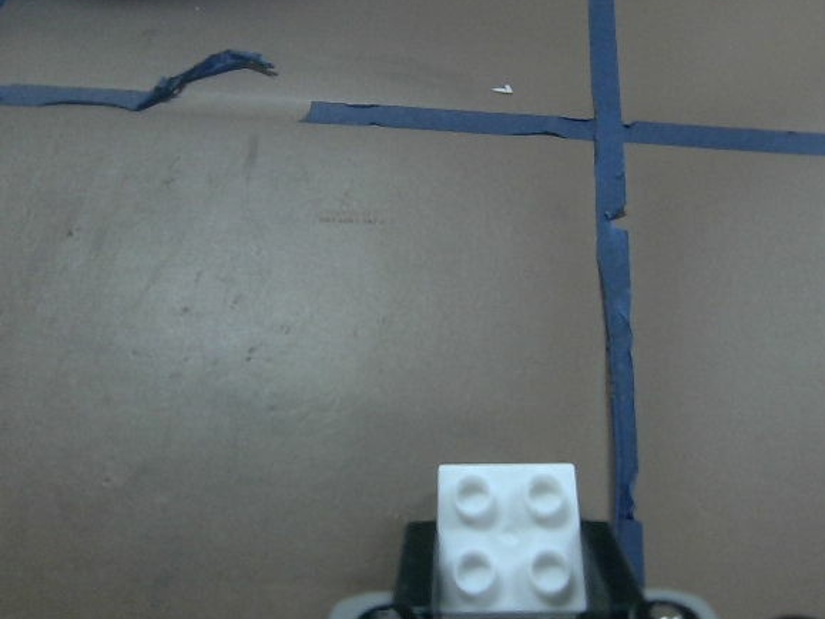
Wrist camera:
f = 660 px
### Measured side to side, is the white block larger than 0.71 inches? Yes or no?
yes

